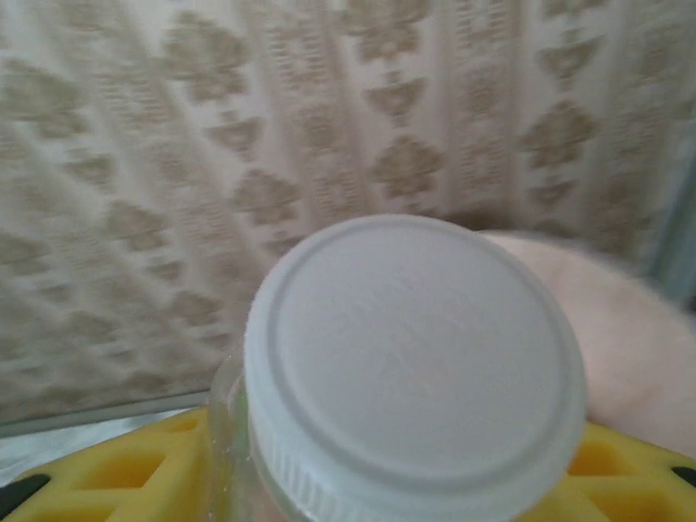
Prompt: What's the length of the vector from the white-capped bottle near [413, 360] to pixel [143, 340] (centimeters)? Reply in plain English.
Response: roughly 58.6 cm

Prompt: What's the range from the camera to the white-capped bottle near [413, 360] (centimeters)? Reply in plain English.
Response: That's 5.9 cm.

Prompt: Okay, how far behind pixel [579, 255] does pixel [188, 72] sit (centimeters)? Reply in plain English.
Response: Approximately 5.0 cm.

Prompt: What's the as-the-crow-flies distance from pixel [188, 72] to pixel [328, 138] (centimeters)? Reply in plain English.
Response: Around 12.4 cm.

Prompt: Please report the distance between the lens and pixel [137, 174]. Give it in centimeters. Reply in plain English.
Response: Pixel [137, 174] sits about 39.2 cm away.

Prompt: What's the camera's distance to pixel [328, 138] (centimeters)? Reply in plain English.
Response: About 37.8 cm from the camera.

